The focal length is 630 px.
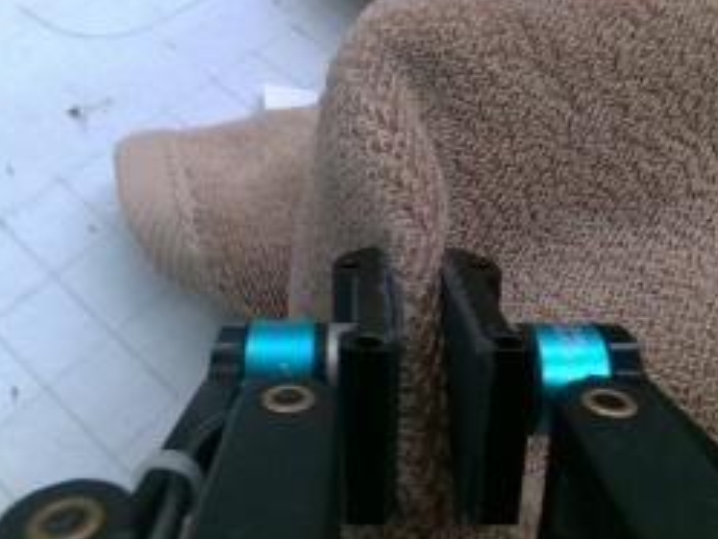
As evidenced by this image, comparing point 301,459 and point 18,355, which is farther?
point 18,355

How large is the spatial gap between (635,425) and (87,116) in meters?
0.18

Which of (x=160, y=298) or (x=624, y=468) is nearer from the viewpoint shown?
(x=624, y=468)

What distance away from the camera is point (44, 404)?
0.14 metres

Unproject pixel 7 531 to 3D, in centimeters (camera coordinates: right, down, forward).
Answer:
(-3.1, 2.3, 5.4)

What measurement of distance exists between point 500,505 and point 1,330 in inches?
5.03

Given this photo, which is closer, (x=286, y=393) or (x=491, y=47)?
(x=286, y=393)

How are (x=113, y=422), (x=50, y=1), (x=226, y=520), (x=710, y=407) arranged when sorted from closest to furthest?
(x=226, y=520), (x=710, y=407), (x=113, y=422), (x=50, y=1)

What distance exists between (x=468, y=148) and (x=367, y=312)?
0.05 m

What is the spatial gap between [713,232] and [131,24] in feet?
0.62

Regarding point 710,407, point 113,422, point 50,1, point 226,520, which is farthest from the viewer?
point 50,1

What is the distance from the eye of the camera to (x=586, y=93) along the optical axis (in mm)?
116

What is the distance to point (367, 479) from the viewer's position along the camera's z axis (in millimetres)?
78

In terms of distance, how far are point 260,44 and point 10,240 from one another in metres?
0.10

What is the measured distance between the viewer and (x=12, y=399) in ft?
0.47

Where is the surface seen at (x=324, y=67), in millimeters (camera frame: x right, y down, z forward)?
(-12, -69, 214)

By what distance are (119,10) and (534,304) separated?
0.18m

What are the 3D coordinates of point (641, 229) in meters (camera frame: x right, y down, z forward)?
(0.054, -0.008, 0.121)

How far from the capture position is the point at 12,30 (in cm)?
20.3

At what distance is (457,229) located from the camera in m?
0.12

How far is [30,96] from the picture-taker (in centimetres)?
19.0

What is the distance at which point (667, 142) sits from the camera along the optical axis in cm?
11.8

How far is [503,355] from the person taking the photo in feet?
0.25
